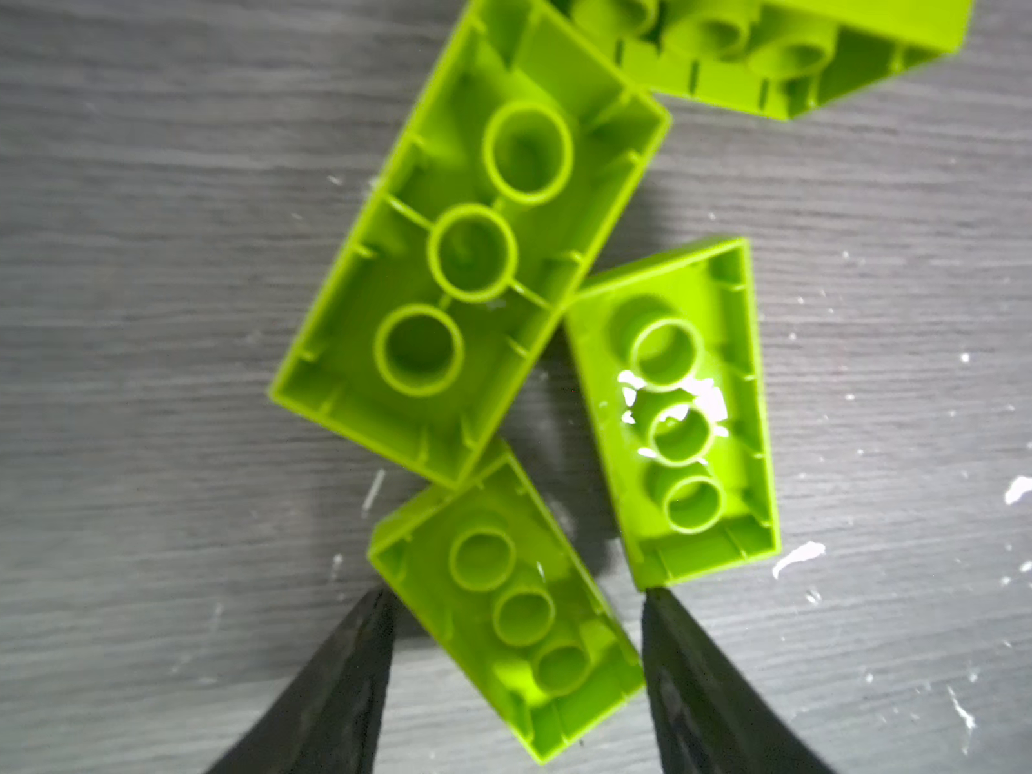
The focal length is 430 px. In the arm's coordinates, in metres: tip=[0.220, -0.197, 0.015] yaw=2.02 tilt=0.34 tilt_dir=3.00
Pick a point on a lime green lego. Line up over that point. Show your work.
Lime green lego: at (472, 555)
Going straight down, the gripper lands at: (508, 619)
Gap right in the picture ≈ -0.008 m
Gap up in the picture ≈ 0.017 m
Picture right, in the arm's axes = (cos(yaw), sin(yaw)) = (cos(2.02), sin(2.02)) = (-0.434, 0.901)
Picture up, in the arm's axes = (-sin(yaw), cos(yaw)) = (-0.901, -0.434)
Move = gap right * picture right + gap up * picture up = -0.008 * (-0.434, 0.901) + 0.017 * (-0.901, -0.434) = (-0.012, -0.015) m
Goal = tip + move = (0.220, -0.197) + (-0.012, -0.015) = (0.208, -0.212) m
Length of the move = sqrt((-0.012)^2 + (-0.015)^2) = 0.019 m
Lined up before the move (within 0.02 m)? 0.019 < 0.02, so yes
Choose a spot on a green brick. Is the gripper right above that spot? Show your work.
Green brick: at (532, 135)
Going straight down, the gripper lands at: (508, 619)
Gap right in the picture ≈ 0.001 m
Gap up in the picture ≈ 0.088 m
Picture right, in the arm's axes = (cos(yaw), sin(yaw)) = (cos(2.02), sin(2.02)) = (-0.434, 0.901)
Picture up, in the arm's axes = (-sin(yaw), cos(yaw)) = (-0.901, -0.434)
Move = gap right * picture right + gap up * picture up = 0.001 * (-0.434, 0.901) + 0.088 * (-0.901, -0.434) = (-0.080, -0.037) m
Goal = tip + move = (0.220, -0.197) + (-0.080, -0.037) = (0.140, -0.234) m
Length of the move = sqrt((-0.080)^2 + (-0.037)^2) = 0.088 m
Lined up (within 0.02 m)? 0.088 >= 0.02, so no
